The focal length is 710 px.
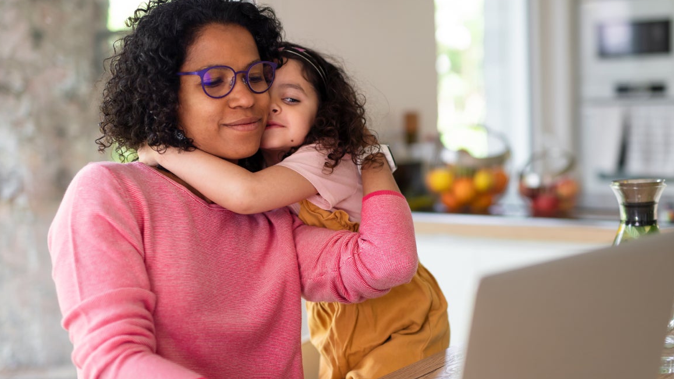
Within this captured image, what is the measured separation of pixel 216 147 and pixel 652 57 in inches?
148

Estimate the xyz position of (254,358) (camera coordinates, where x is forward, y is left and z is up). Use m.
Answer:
(1.18, 0.14, -0.28)

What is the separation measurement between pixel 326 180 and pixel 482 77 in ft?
10.0

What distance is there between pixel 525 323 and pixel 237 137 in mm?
668

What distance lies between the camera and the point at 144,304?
39.6 inches

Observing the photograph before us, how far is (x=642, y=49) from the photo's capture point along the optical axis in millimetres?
4231

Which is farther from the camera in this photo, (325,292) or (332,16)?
(332,16)

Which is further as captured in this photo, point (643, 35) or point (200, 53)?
point (643, 35)

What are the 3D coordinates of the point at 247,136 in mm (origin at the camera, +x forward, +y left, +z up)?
(1186, 149, 88)

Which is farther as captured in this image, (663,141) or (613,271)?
(663,141)

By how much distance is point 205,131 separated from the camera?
1165mm

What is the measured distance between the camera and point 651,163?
4.20 meters

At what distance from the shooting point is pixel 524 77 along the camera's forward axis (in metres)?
4.28

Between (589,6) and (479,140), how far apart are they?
170 centimetres

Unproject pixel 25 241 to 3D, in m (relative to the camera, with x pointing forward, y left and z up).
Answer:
(1.90, 0.82, -0.14)

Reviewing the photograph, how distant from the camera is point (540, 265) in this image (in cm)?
62

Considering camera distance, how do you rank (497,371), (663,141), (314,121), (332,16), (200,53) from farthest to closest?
(663,141), (332,16), (314,121), (200,53), (497,371)

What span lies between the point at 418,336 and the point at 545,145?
2.85m

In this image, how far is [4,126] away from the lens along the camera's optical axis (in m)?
1.82

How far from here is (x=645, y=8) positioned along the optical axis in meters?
4.20

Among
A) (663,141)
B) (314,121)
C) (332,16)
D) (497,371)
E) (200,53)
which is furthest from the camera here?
(663,141)

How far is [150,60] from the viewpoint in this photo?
113 cm

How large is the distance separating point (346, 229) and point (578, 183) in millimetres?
1657
